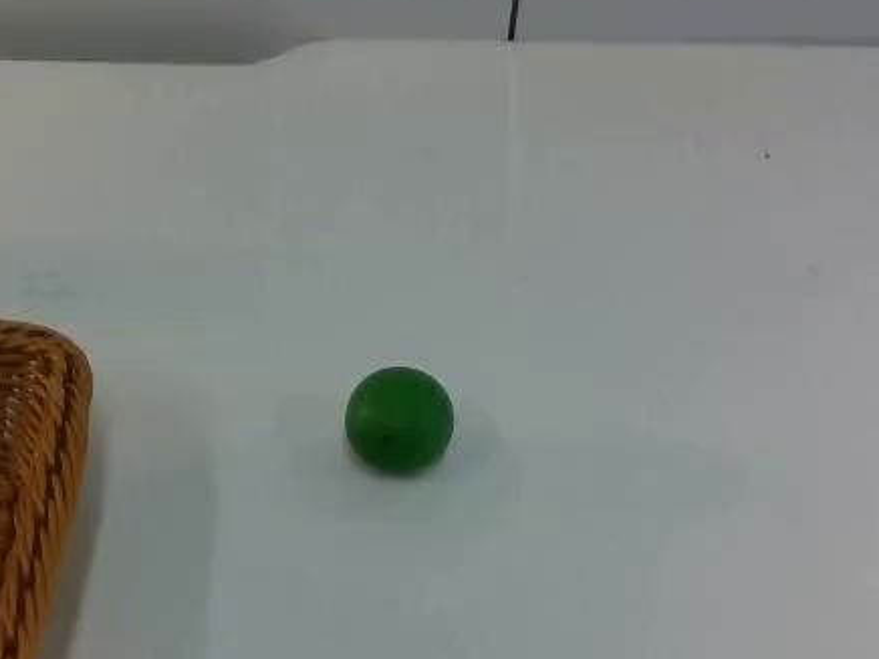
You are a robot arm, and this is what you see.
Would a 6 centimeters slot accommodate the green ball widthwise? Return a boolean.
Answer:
True
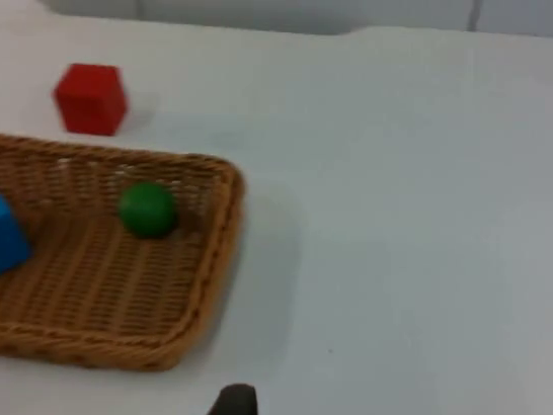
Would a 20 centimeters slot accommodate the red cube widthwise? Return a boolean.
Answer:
True
